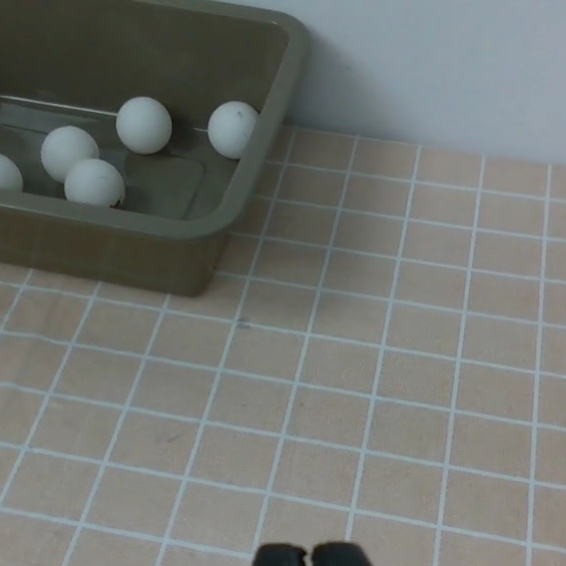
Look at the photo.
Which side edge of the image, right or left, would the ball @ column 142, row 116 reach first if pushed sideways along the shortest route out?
left

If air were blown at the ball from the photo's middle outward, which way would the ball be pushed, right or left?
left

